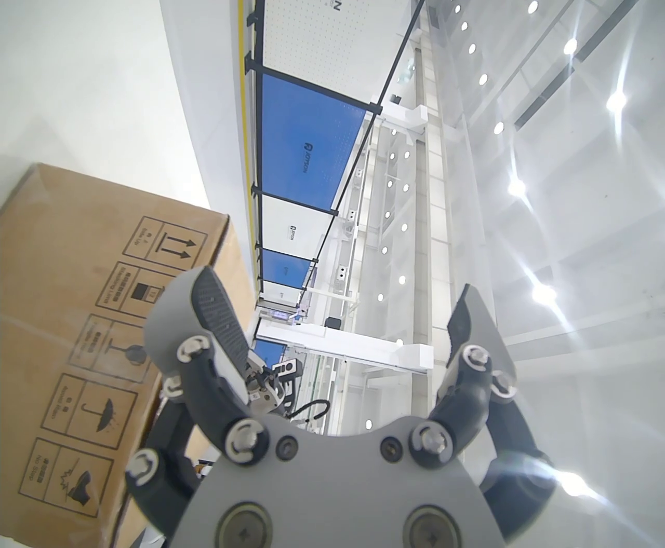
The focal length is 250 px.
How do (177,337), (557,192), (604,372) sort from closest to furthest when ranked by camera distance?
(177,337) < (604,372) < (557,192)

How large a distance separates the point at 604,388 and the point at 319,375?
5.591m

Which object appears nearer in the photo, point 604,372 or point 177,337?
point 177,337

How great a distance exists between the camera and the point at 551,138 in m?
3.748

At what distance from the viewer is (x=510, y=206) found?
4.477 meters

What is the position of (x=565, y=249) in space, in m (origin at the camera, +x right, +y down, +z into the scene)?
(3.361, -0.359, 3.511)

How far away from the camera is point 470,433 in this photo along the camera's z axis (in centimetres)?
6.3

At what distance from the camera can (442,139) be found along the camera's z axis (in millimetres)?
6261

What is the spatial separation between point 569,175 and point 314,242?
3939mm

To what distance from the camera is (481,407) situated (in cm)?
6.6

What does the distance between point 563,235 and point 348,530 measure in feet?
16.036

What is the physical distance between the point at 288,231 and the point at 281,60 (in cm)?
213.7

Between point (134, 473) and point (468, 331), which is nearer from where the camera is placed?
point (134, 473)

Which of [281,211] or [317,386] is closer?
[281,211]

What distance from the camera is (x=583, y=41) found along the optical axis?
3.043 metres

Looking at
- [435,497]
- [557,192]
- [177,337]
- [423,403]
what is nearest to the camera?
[435,497]

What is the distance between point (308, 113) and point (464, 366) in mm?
2608

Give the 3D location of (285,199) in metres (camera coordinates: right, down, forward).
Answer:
(-0.673, -0.968, 3.175)

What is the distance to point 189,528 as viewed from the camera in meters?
0.046

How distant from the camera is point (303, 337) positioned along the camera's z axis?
5.594m

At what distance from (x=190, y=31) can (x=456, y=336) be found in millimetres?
1855

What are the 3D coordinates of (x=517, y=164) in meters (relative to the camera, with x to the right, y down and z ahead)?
(3.264, -1.997, 4.371)

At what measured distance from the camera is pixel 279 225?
3624 mm
